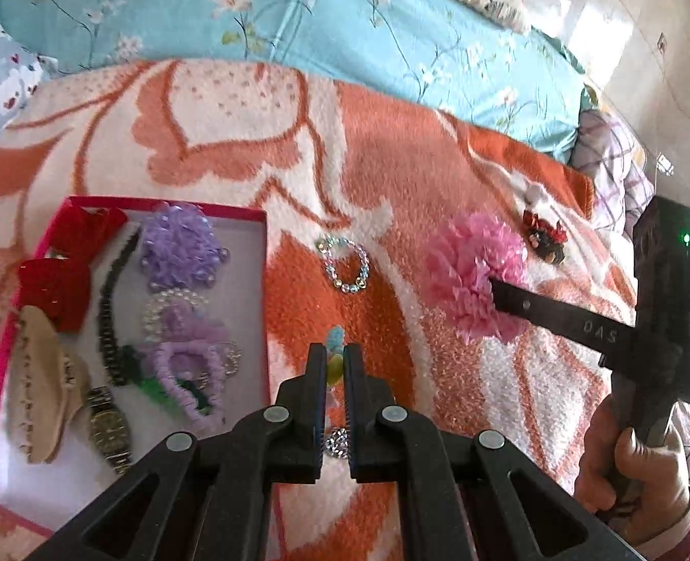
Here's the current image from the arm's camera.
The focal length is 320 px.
Q1. What's the range from the camera to the surface at (463, 64), in cm?
A1. around 48.2 cm

Q2. Who is nearer to the camera, the surface at (378, 511) or the surface at (454, 526)?
A2. the surface at (454, 526)

Q3. How far away does the surface at (468, 313) sit from the point where this was shot, in cm?
A3. around 19.1 cm

Q4. What's the depth to the surface at (304, 446), in cm?
A4. around 7.2 cm

